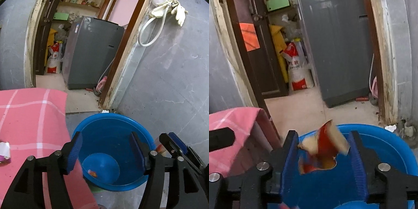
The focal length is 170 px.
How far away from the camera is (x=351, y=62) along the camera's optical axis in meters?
1.09

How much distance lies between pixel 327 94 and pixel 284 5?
109.3cm

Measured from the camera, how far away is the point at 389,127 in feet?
2.79

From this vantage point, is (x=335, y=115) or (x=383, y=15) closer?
(x=383, y=15)

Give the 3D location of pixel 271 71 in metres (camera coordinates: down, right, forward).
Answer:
(-0.312, -0.407, 1.548)

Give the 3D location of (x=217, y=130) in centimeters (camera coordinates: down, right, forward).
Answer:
(2.4, -8.4, 12.8)

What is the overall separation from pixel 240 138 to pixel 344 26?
95.6 cm

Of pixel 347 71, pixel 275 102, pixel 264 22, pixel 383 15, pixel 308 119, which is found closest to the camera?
pixel 383 15

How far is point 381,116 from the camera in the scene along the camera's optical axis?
37.67 inches

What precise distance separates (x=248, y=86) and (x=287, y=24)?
1.01 m

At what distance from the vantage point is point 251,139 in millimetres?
325

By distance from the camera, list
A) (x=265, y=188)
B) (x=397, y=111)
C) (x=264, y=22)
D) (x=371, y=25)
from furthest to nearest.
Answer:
1. (x=264, y=22)
2. (x=397, y=111)
3. (x=371, y=25)
4. (x=265, y=188)

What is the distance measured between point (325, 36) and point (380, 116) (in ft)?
2.02

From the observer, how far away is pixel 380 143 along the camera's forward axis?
0.29 m

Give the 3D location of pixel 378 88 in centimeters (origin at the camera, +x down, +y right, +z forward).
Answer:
(-8.7, 37.3, 90.3)

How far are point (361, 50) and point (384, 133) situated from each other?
0.90m

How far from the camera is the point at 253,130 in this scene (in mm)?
348

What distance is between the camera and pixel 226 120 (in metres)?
0.30

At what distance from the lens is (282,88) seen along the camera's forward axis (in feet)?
5.37

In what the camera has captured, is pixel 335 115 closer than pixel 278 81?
Yes

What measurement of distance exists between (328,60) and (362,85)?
322 mm

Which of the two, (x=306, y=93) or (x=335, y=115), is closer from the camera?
(x=335, y=115)

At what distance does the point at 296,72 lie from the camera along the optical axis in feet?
5.32
